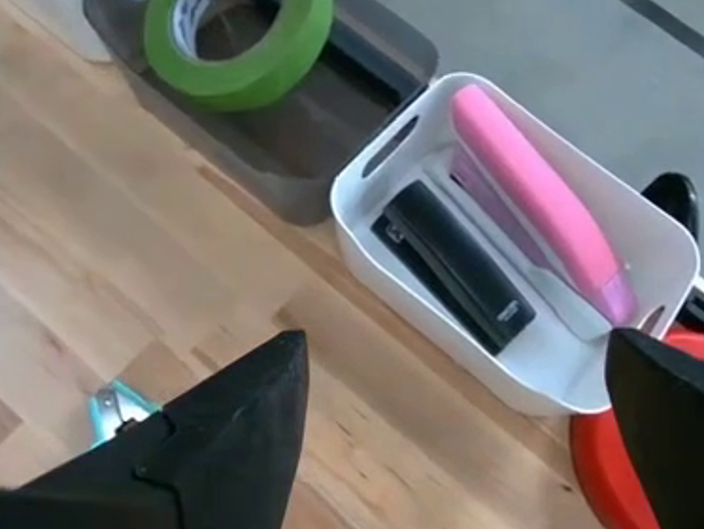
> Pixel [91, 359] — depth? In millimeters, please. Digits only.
383
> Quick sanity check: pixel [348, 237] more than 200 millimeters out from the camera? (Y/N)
Y
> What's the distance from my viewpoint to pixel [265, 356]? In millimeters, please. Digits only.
95
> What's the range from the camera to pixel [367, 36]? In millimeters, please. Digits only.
428
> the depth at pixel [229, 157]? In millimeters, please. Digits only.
395
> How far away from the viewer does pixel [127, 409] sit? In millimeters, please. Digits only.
365
